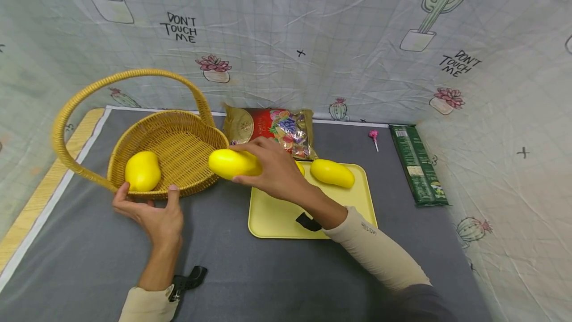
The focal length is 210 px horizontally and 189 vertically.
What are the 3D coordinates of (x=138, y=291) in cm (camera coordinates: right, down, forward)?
(-23.8, 22.7, 33.4)

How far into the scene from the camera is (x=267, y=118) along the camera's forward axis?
0.61 metres

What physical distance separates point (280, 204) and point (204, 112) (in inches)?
12.00

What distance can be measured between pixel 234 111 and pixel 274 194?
0.37 metres

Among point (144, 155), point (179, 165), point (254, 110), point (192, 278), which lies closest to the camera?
point (192, 278)

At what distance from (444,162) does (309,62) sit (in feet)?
1.58

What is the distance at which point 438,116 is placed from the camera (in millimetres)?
610

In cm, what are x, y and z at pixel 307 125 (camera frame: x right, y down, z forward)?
(5.8, -12.3, 62.6)

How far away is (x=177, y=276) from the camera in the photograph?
39.1 cm

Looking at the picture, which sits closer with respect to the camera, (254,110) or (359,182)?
(359,182)

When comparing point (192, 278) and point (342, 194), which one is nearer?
point (192, 278)

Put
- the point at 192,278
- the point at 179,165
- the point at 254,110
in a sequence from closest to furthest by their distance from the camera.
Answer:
the point at 192,278 < the point at 179,165 < the point at 254,110

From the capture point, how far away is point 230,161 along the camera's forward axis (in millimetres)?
391

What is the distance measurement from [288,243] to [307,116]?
40.3 cm

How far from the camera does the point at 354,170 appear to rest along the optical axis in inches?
22.82

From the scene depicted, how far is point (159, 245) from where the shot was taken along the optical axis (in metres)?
0.37

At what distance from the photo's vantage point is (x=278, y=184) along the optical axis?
35.0cm

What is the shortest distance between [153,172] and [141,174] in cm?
2.4

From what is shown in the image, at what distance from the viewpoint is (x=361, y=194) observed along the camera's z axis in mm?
549

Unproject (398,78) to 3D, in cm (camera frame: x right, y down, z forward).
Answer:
(29.4, -24.8, 56.2)

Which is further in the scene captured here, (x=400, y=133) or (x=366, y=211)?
(x=400, y=133)

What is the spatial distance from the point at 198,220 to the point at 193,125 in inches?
11.03

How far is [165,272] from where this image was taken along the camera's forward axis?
359mm
